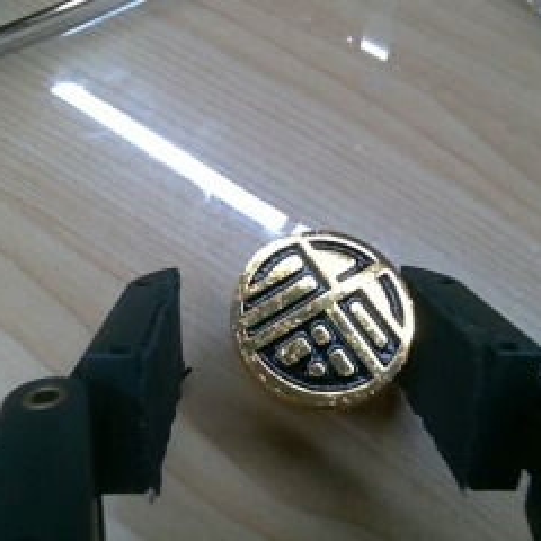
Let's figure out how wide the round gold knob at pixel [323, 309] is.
2.9 centimeters
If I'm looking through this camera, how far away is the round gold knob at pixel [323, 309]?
8.0 centimeters
